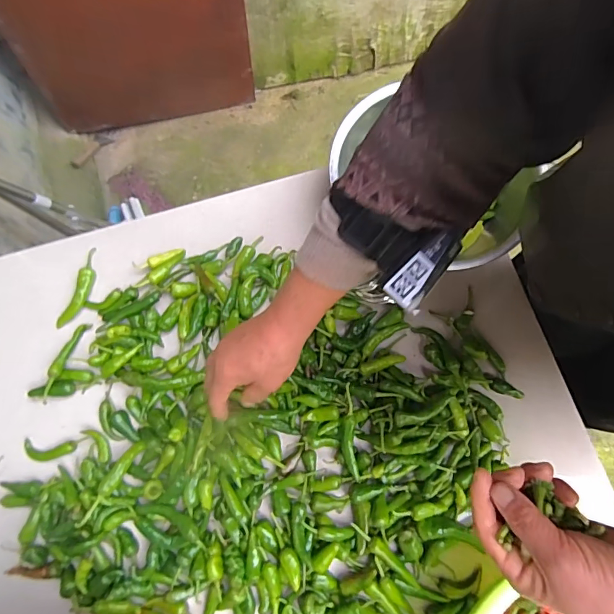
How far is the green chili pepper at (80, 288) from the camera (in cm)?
60.9
